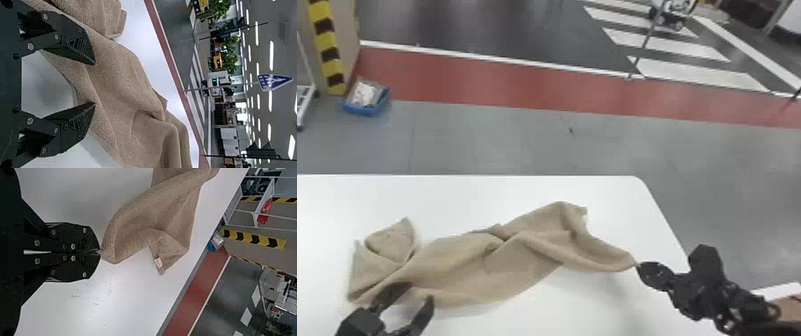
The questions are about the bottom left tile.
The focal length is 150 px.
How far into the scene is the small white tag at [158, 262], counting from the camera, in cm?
40.1
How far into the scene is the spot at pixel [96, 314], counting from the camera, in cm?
32.7
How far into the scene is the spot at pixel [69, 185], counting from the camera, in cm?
24.9
